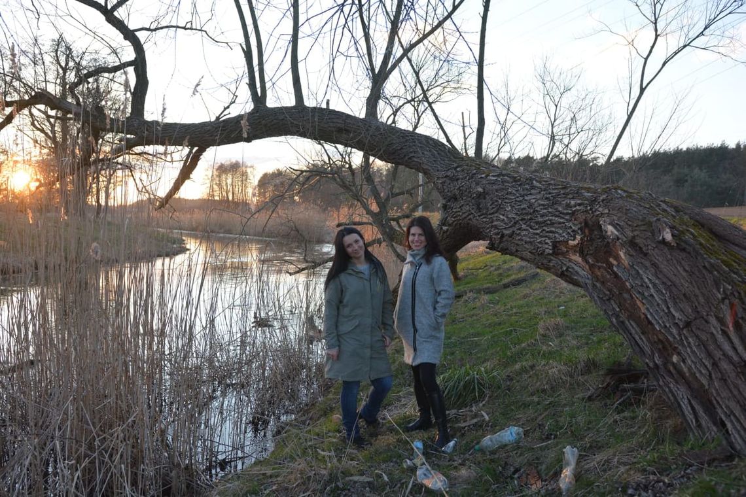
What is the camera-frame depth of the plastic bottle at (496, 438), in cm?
331.4
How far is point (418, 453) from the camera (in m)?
3.361
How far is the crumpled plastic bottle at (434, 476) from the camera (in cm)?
297.3
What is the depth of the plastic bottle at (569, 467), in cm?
270.5
